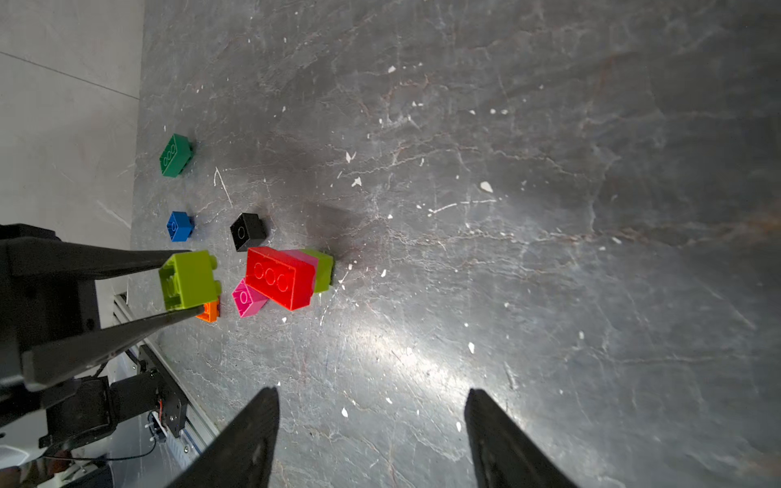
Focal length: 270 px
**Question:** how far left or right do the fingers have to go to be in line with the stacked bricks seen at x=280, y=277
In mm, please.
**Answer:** 79 millimeters left

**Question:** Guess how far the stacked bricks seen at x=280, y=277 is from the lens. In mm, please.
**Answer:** 219 millimeters

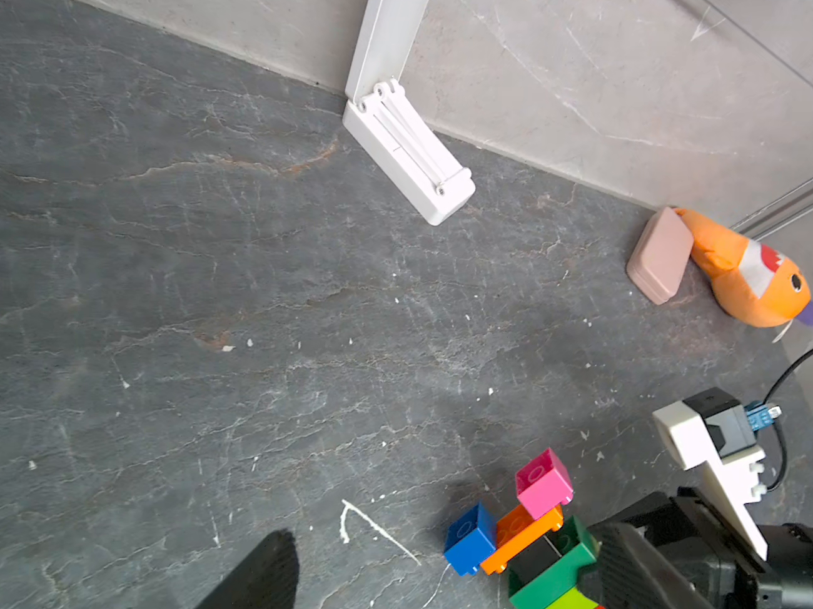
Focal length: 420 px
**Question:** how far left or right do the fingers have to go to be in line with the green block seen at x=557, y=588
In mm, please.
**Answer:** 71 millimeters right

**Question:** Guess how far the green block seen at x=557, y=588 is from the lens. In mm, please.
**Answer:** 278 millimeters

